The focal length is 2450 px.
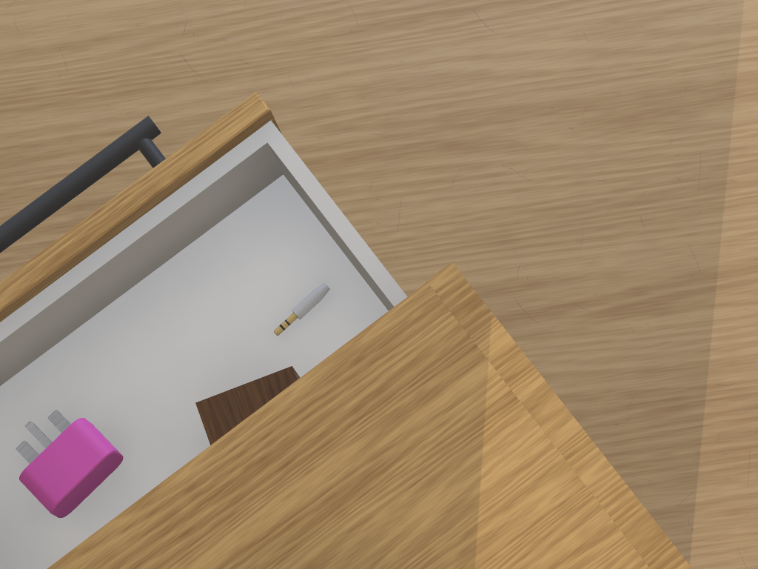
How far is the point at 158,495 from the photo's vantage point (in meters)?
1.129

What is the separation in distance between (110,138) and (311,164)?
0.133m

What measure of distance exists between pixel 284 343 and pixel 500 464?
164 millimetres

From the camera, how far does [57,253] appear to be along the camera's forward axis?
117.5 cm

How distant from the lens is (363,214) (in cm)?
156.3

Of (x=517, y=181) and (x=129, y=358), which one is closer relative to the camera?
(x=129, y=358)

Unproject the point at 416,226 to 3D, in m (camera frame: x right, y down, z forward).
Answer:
(0.024, -0.037, 1.558)

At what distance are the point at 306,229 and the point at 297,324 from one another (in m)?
0.050

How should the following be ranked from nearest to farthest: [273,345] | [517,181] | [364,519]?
[364,519]
[273,345]
[517,181]

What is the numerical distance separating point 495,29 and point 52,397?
1.552 feet

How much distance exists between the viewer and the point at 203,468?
113.0 centimetres

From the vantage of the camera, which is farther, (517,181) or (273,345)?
(517,181)

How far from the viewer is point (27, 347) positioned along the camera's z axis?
1218 millimetres

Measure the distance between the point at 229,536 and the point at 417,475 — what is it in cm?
9.1

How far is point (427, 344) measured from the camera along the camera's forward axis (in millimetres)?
1133

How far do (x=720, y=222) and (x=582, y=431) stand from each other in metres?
0.454

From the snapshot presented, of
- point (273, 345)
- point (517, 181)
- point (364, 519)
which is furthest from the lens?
point (517, 181)

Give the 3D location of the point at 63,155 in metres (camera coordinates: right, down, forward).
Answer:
(-0.205, -0.083, 1.588)

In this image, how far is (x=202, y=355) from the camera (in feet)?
4.057

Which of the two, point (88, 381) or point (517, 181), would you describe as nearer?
point (88, 381)

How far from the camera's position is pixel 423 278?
5.087 ft

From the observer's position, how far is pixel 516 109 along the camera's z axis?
1568 mm

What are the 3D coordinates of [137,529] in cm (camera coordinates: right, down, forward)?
(-11.1, 11.3, 112.6)
